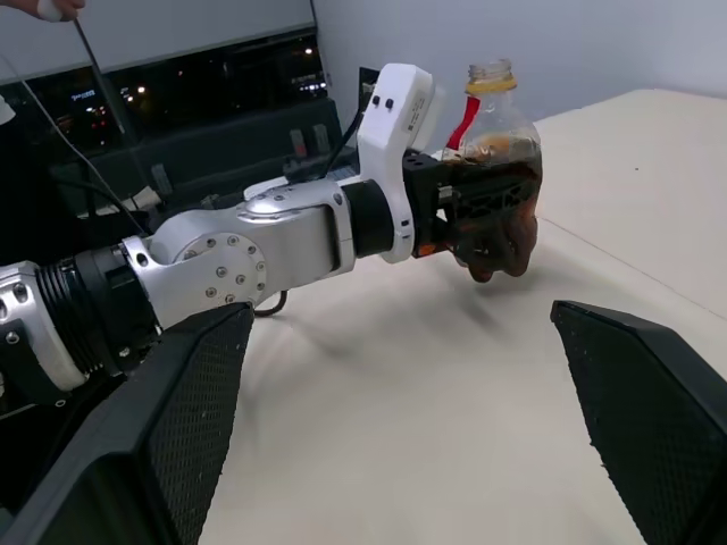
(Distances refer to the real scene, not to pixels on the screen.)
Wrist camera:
Between the spot at (x=334, y=360) and the spot at (x=484, y=301), how far is it?
Answer: 12.2 cm
Distance between the spot at (x=558, y=268) and the spot at (x=262, y=323) please
Answer: 24.7 cm
What's the range from the camera to the spot at (x=558, y=268)?
Answer: 36.1 cm
Give me the depth of the spot at (x=262, y=323).
Answer: 38.0 cm
The spot at (x=439, y=305) further away than the spot at (x=429, y=210)? Yes or no?
Answer: Yes
Work out how far the spot at (x=334, y=360) is from the camera's viewpoint.
Answer: 32.3 cm
how far between the spot at (x=429, y=210) and the spot at (x=439, y=305)
Answer: 9.5 cm
